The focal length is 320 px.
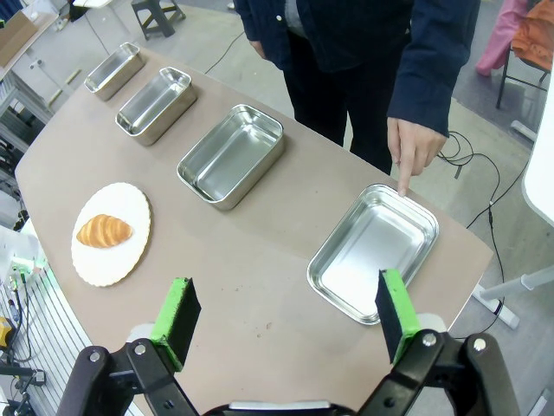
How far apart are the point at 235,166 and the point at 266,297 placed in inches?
9.62

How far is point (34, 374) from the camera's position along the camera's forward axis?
600mm

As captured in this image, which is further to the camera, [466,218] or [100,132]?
[466,218]

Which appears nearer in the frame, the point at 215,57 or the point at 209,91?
the point at 209,91

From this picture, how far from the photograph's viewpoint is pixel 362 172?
505mm

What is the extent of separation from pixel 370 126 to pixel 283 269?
20.52 inches

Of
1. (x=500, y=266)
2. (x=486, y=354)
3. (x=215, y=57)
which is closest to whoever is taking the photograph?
(x=486, y=354)

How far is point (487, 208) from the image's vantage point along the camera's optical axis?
49.40 inches

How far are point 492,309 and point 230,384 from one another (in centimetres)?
122.1

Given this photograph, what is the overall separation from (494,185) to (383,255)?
1.267 meters

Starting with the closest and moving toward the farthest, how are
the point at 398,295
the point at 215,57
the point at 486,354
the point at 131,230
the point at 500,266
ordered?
the point at 486,354 → the point at 398,295 → the point at 131,230 → the point at 500,266 → the point at 215,57

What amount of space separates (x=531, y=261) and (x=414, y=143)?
1259 millimetres

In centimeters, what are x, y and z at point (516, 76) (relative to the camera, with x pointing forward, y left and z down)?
(144.4, -157.4, -90.8)

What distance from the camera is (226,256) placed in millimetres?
527

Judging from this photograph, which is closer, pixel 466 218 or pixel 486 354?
pixel 486 354

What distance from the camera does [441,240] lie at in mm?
440

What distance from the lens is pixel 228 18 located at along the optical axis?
7.169ft

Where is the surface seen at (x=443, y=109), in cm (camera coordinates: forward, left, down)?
(37.3, -23.6, -14.8)

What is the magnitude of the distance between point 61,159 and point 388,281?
86.4 centimetres

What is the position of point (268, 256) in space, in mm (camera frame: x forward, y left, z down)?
(508, 6, 63)

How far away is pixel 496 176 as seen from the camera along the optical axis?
50.97 inches

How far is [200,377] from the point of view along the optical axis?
0.459 meters

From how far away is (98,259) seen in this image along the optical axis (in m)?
0.565
